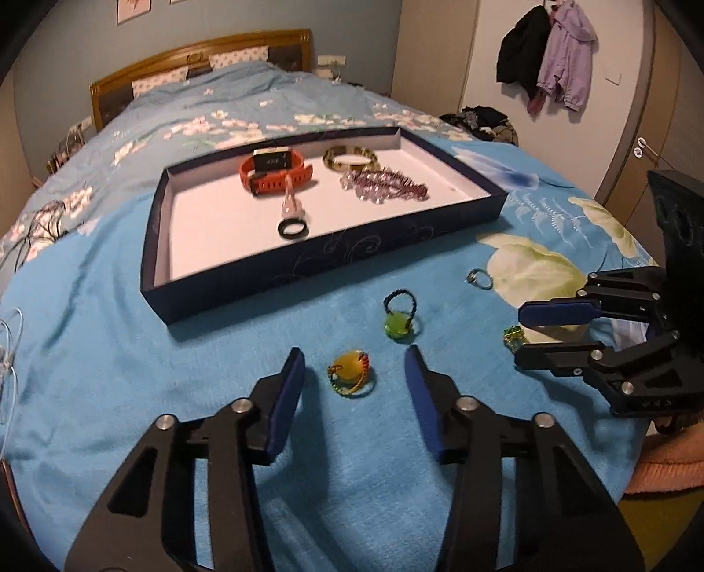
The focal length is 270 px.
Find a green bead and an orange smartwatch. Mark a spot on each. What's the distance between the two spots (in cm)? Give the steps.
Green bead: at (397, 326), depth ~ 14.5 cm
Orange smartwatch: at (272, 167), depth ~ 26.0 cm
Difference across the image ~ 18.4 cm
Depth difference = 26.0 - 14.5 = 11.5 cm
Total distance = sqrt(difference across the image**2 + depth difference**2) = sqrt(18.4**2 + 11.5**2) = 21.7 cm
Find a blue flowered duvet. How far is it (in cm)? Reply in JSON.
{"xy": [355, 493], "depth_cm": 9.2}
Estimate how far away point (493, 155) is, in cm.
38.5
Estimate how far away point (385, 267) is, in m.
0.183
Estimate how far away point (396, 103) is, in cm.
97.3
